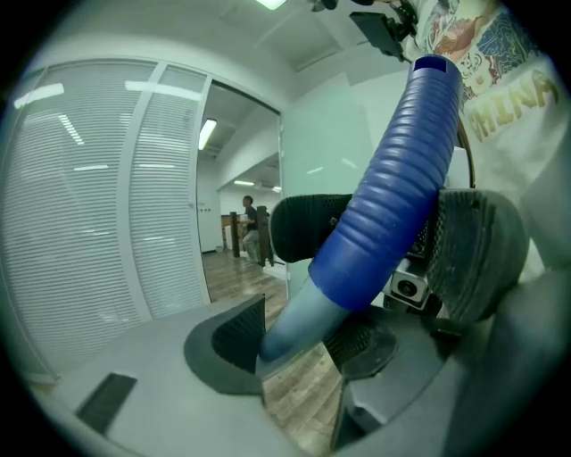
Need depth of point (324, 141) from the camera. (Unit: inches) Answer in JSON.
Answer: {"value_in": 43}
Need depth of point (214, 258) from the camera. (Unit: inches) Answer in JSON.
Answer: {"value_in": 149}
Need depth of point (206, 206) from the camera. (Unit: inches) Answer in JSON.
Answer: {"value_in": 166}
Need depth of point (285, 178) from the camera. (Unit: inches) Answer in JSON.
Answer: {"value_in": 58}
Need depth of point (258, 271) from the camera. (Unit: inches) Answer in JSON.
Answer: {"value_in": 106}
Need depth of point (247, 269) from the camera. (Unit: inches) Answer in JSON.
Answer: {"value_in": 113}
